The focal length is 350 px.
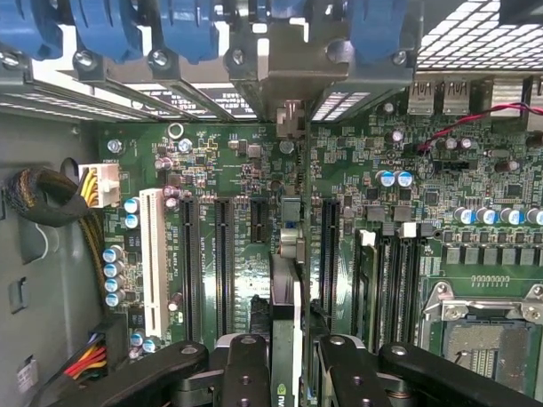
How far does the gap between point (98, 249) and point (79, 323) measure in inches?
1.70

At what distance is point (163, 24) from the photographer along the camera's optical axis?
7.6cm

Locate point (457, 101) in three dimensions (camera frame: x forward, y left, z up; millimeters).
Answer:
(178, -95, 52)

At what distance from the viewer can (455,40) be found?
11.9 centimetres

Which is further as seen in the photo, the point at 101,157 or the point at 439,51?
the point at 101,157

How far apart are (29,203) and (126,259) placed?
0.075 metres

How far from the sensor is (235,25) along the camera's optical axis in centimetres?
8.7

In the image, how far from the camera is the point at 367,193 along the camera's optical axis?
0.201m

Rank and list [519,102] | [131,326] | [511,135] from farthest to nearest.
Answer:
[131,326] → [511,135] → [519,102]

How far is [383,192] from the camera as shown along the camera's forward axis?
20.0 cm

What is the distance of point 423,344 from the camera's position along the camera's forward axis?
210mm

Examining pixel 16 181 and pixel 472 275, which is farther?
pixel 472 275

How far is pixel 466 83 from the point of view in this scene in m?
0.173

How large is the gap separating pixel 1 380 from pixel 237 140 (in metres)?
0.156

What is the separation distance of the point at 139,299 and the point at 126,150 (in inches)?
3.58

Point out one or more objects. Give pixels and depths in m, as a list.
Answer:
- silver square socket (488,341): 0.207 m
- white plug (102,182): 0.186 m
- gpu (284,325): 0.128 m
- wide green board (227,173): 0.203 m

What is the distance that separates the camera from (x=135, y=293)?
21.4 cm

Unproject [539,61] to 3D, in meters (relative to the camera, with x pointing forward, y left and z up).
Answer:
(0.142, -0.109, 0.058)
